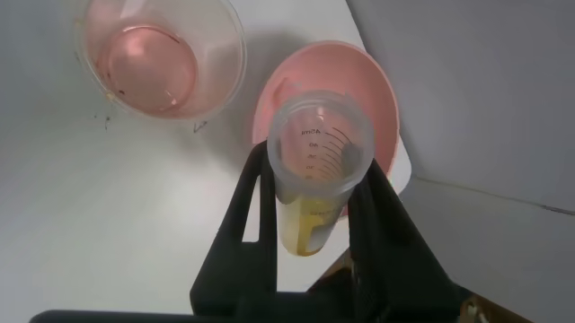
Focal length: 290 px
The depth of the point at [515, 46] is 22.5cm.
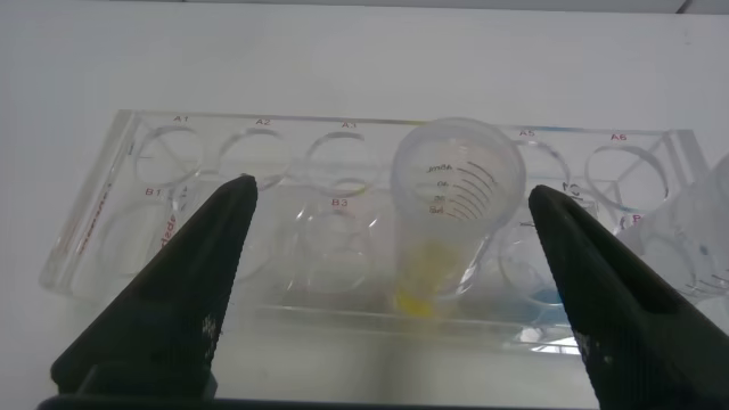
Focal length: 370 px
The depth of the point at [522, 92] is 25.4cm.
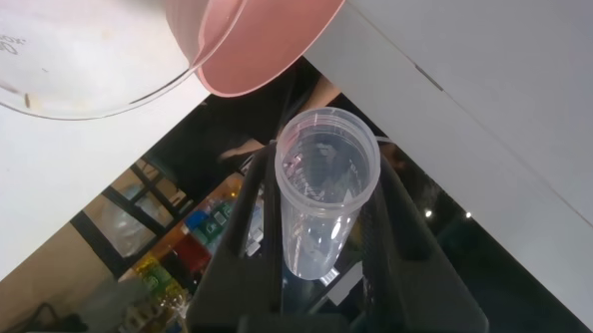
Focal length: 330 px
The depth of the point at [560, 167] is 33.4cm.
